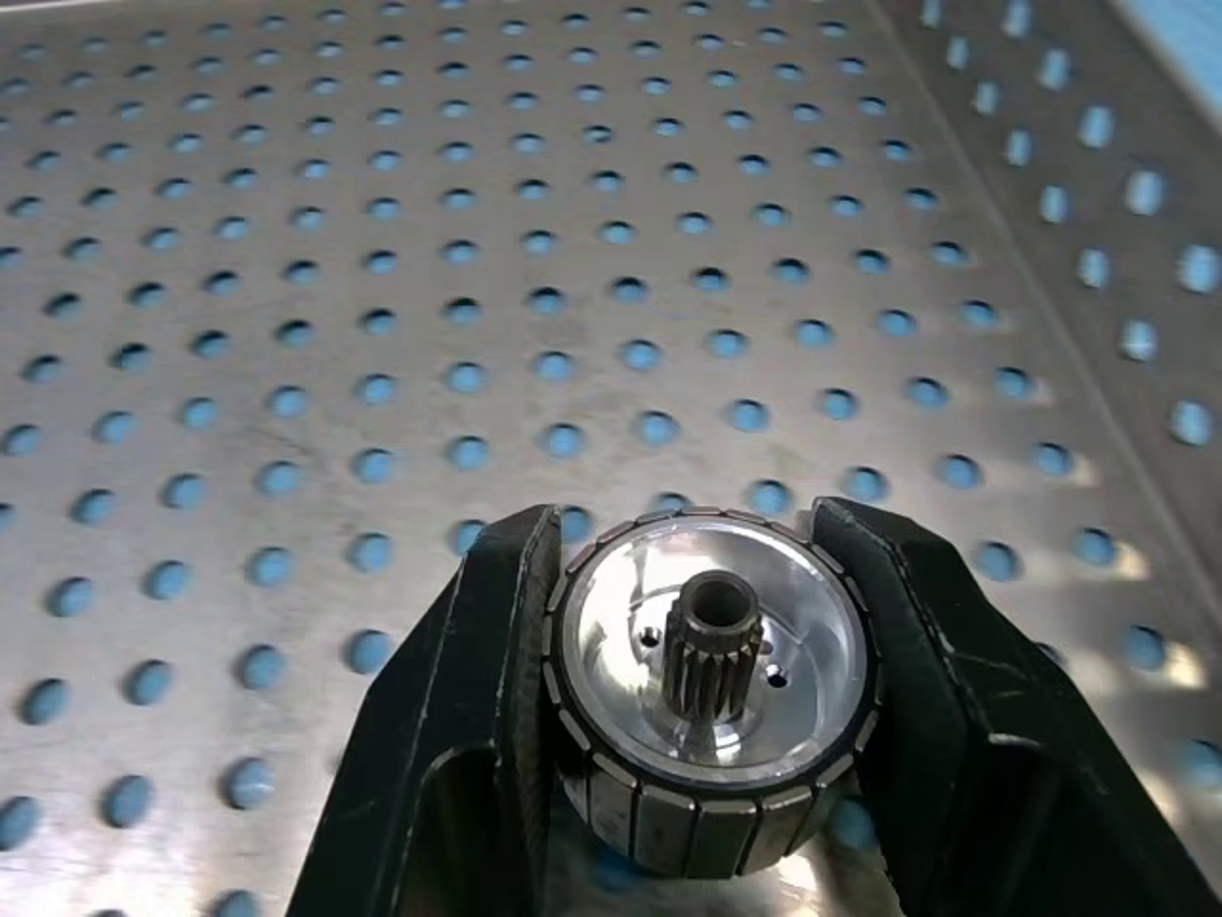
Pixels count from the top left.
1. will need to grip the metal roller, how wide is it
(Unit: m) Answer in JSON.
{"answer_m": 0.033}
